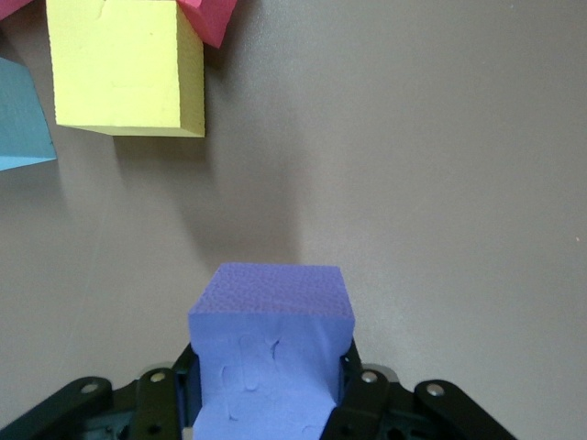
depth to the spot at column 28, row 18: 22.4 cm
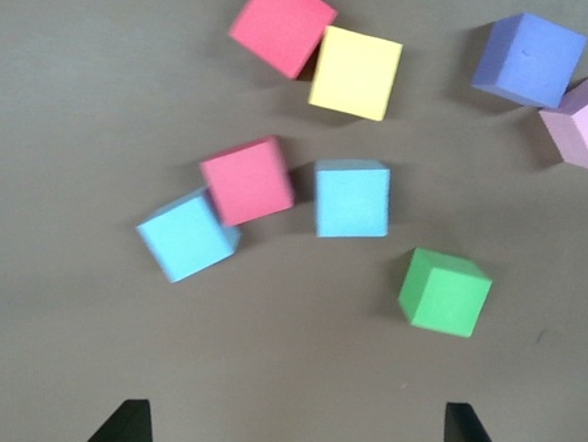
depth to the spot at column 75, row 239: 50.7 cm
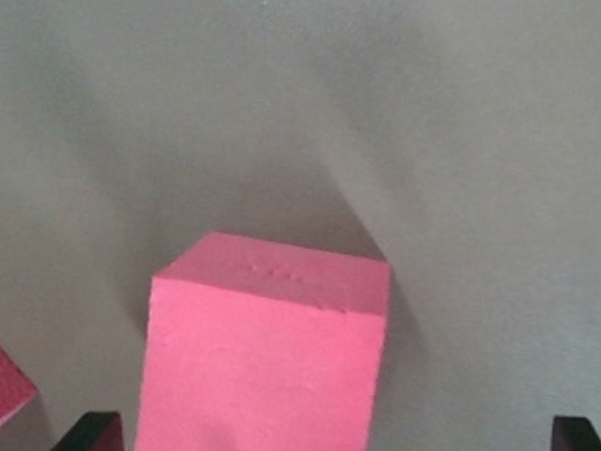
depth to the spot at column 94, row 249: 26.0 cm
